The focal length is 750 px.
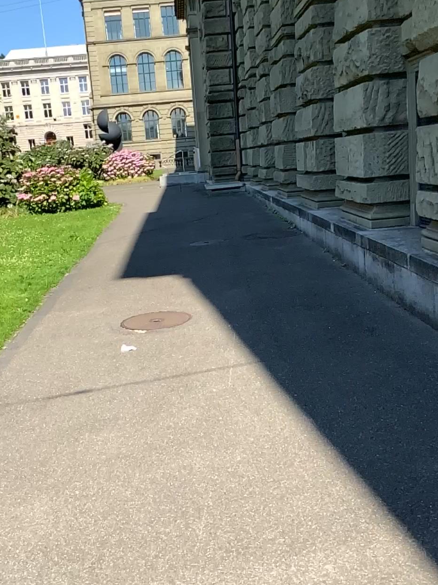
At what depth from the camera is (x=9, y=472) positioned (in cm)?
386

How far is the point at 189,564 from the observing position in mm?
2882

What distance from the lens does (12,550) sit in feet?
10.1

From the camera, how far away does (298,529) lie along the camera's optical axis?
3.07 meters

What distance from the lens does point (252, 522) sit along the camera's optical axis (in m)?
3.16

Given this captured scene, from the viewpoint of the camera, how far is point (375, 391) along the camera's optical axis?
14.7ft

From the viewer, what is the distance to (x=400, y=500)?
3184mm

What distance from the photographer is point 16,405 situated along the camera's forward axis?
490 centimetres

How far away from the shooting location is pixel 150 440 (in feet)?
13.6

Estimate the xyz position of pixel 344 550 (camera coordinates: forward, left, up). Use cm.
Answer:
(287, -48, -98)

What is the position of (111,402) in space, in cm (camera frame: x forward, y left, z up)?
(481, 69, -70)
